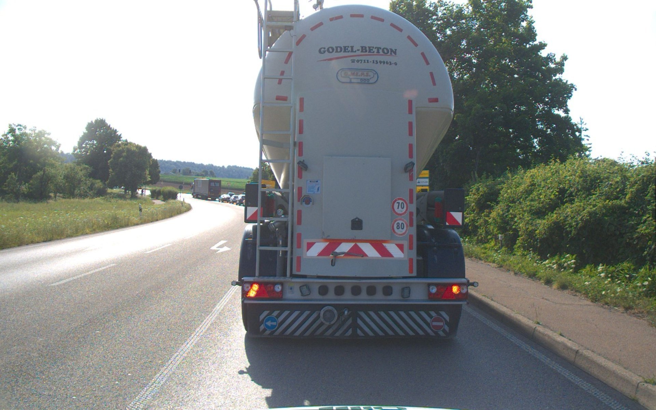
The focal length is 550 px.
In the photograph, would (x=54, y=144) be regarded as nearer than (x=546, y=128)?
No

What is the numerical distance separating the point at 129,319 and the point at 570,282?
7155mm

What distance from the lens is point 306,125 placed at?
6143 millimetres

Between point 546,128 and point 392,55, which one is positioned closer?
point 392,55

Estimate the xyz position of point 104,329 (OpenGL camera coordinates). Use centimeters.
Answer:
(-270, -143, -649)

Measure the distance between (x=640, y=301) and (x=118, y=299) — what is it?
7579mm

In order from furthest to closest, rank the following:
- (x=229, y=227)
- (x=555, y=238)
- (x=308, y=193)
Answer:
1. (x=229, y=227)
2. (x=555, y=238)
3. (x=308, y=193)

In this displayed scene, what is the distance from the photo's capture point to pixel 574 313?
7.29 m

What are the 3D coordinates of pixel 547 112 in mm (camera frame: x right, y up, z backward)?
(10036, 3978, -25914)

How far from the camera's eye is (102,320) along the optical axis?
22.7 feet

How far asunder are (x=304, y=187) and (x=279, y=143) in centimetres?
103

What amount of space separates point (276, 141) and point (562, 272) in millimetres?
6262

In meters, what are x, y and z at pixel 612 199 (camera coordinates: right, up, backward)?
(5.26, 0.04, -10.41)

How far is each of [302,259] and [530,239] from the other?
27.3 ft

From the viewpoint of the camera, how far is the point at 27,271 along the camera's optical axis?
11322 mm

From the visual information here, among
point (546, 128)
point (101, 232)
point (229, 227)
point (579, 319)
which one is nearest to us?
point (579, 319)

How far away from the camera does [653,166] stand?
401 inches

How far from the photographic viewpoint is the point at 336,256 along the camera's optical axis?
231 inches

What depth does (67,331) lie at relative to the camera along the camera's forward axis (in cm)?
637

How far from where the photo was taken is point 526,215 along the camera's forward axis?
524 inches

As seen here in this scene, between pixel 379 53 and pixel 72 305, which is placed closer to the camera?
pixel 379 53

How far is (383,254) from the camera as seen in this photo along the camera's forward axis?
5.86 m

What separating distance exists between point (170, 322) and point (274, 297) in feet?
6.52
